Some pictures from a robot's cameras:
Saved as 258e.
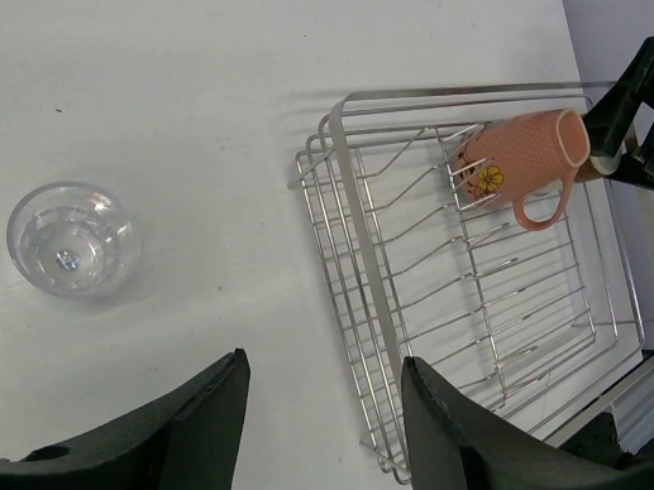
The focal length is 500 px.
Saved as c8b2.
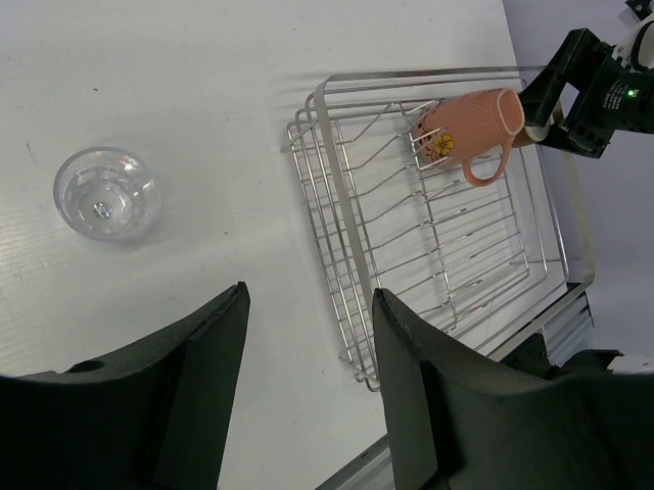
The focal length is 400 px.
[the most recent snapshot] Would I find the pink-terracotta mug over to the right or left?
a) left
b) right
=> b)
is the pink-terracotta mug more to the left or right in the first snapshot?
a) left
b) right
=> b)
